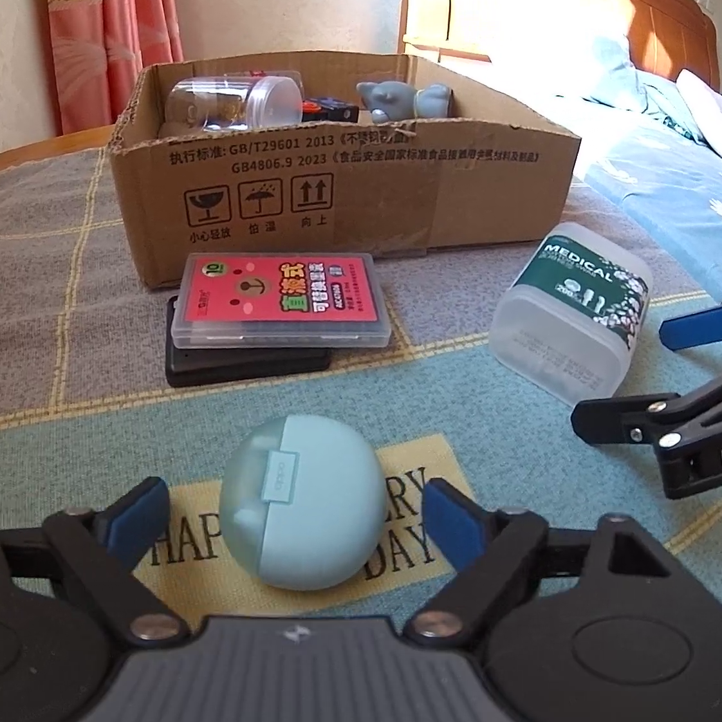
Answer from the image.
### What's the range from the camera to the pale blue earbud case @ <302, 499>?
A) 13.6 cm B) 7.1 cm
A

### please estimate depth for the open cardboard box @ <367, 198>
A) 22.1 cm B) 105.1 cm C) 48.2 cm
A

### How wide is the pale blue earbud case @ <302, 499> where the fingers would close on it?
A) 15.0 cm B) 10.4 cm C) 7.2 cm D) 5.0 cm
D

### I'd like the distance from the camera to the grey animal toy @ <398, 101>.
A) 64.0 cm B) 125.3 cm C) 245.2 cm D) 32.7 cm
D

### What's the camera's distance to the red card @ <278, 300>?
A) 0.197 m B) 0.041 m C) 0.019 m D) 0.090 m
A

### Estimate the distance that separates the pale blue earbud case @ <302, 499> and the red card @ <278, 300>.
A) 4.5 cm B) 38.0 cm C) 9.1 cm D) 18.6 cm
C

